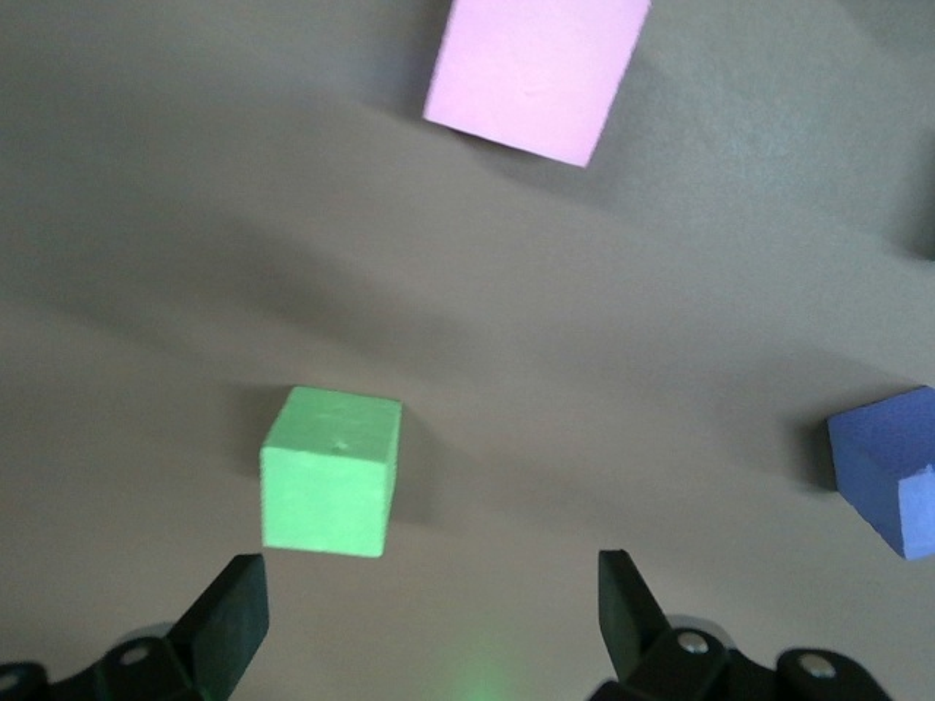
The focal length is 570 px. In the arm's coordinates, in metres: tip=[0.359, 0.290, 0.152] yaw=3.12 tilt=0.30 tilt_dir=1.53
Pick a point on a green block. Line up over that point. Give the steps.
Green block: pixel (329, 451)
Going straight down, the gripper lands at: (448, 349)
Error right in the picture ≈ -0.055 m
Error up in the picture ≈ -0.026 m
Picture right, in the arm's axes = (cos(yaw), sin(yaw)) = (cos(3.12), sin(3.12)) = (-1.000, 0.022)
Picture up, in the arm's axes = (-sin(yaw), cos(yaw)) = (-0.022, -1.000)
Move = error right * picture right + error up * picture up = -0.055 * (-1.000, 0.022) + (-0.026) * (-0.022, -1.000) = (0.056, 0.025) m
Goal = tip + move = (0.359, 0.290) + (0.056, 0.025) = (0.415, 0.315) m
Distance to move = sqrt(0.056^2 + 0.025^2) = 0.061 m
Already lined up (within 0.02 m)? 0.061 >= 0.02, so no
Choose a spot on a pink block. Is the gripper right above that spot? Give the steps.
Pink block: pixel (528, 69)
Going straight down, the gripper lands at: (448, 349)
Error right in the picture ≈ 0.033 m
Error up in the picture ≈ 0.133 m
Picture right, in the arm's axes = (cos(yaw), sin(yaw)) = (cos(3.12), sin(3.12)) = (-1.000, 0.022)
Picture up, in the arm's axes = (-sin(yaw), cos(yaw)) = (-0.022, -1.000)
Move = error right * picture right + error up * picture up = 0.033 * (-1.000, 0.022) + 0.133 * (-0.022, -1.000) = (-0.036, -0.132) m
Goal = tip + move = (0.359, 0.290) + (-0.036, -0.132) = (0.323, 0.158) m
Distance to move = sqrt((-0.036)^2 + (-0.132)^2) = 0.137 m
Lined up (within 0.02 m)? 0.137 >= 0.02, so no
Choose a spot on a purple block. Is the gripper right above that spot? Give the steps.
Purple block: pixel (884, 438)
Going straight down, the gripper lands at: (448, 349)
Error right in the picture ≈ 0.233 m
Error up in the picture ≈ -0.045 m
Picture right, in the arm's axes = (cos(yaw), sin(yaw)) = (cos(3.12), sin(3.12)) = (-1.000, 0.022)
Picture up, in the arm's axes = (-sin(yaw), cos(yaw)) = (-0.022, -1.000)
Move = error right * picture right + error up * picture up = 0.233 * (-1.000, 0.022) + (-0.045) * (-0.022, -1.000) = (-0.232, 0.050) m
Goal = tip + move = (0.359, 0.290) + (-0.232, 0.050) = (0.127, 0.340) m
Distance to move = sqrt((-0.232)^2 + 0.050^2) = 0.237 m
Lined up (within 0.02 m)? 0.237 >= 0.02, so no
